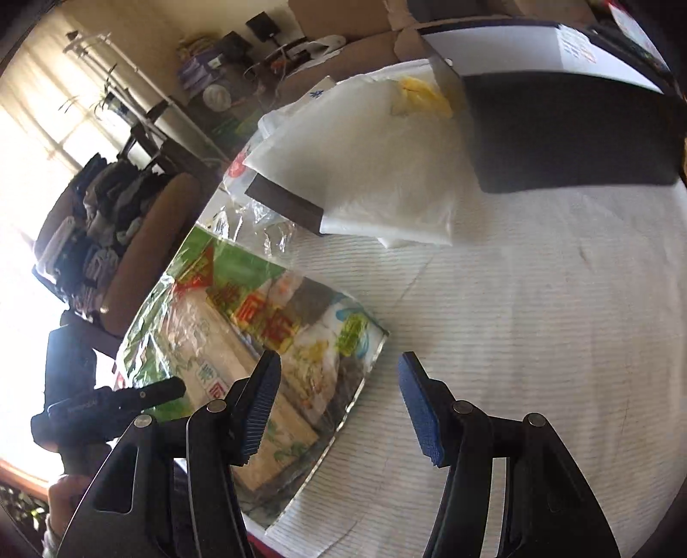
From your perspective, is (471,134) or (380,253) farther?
(380,253)

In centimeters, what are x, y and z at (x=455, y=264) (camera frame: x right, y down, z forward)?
(9.6, -1.6, 20.0)

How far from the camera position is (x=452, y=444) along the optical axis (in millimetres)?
64

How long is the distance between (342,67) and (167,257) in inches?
40.75

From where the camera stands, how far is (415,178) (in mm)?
235

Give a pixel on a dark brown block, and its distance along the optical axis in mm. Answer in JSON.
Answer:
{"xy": [288, 206], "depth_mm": 250}

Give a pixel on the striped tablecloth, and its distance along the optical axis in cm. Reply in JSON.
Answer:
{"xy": [537, 309], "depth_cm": 14.9}

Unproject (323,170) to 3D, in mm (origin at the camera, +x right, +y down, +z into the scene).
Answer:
(-14, -117, 252)

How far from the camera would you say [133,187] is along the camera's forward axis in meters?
0.798

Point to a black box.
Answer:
(567,133)

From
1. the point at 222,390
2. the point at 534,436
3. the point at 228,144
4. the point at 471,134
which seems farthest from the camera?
the point at 228,144

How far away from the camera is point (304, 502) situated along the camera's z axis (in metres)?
0.158

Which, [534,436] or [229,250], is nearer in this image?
[534,436]

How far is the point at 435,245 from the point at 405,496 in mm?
200

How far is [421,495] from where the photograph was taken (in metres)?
0.128

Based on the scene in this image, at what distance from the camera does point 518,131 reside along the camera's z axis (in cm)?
13.4

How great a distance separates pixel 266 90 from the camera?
3.452 feet

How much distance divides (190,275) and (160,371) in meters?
0.113

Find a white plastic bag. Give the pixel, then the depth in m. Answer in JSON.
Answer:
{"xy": [374, 172], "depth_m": 0.251}

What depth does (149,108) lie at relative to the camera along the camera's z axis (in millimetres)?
893

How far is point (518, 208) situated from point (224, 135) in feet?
5.912
